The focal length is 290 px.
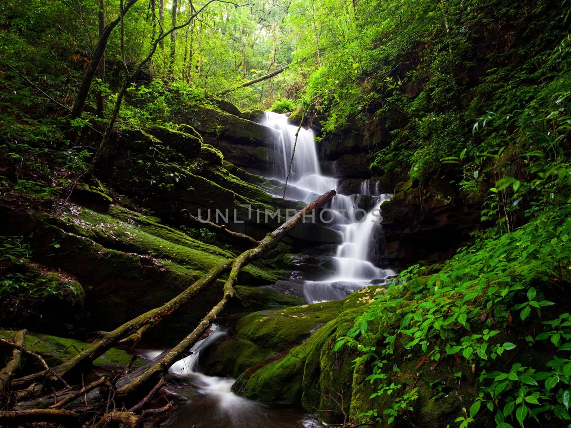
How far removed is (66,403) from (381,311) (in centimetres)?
270

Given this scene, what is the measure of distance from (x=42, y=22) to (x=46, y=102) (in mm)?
3397

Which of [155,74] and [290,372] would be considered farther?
[155,74]

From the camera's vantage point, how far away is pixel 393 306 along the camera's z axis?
2695 mm

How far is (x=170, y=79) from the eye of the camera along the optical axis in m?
14.3

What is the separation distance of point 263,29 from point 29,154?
1019 inches

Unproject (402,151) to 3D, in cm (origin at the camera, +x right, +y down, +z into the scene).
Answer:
(411, -221, 1001)

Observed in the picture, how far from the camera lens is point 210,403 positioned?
12.2 ft

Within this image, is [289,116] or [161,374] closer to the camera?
[161,374]

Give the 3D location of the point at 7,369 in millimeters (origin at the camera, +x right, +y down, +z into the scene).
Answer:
(-2524, 1412, 2626)

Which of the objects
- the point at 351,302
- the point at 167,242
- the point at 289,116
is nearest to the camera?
the point at 351,302

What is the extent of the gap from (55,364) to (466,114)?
8.85 m

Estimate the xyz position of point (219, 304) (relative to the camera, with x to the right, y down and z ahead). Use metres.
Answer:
(-0.91, 1.26, 3.98)

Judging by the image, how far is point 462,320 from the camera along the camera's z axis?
5.87 ft

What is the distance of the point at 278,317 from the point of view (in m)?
5.02

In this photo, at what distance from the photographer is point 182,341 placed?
332 centimetres

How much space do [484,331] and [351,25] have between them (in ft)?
43.8

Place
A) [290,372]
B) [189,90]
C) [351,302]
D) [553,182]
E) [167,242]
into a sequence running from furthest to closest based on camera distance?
[189,90], [167,242], [351,302], [290,372], [553,182]

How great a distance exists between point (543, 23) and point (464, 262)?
758 centimetres

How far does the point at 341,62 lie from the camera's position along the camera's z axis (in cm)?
1041

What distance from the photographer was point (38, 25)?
358 inches

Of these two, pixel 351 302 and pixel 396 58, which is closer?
pixel 351 302

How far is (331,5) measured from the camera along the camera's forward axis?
13873mm
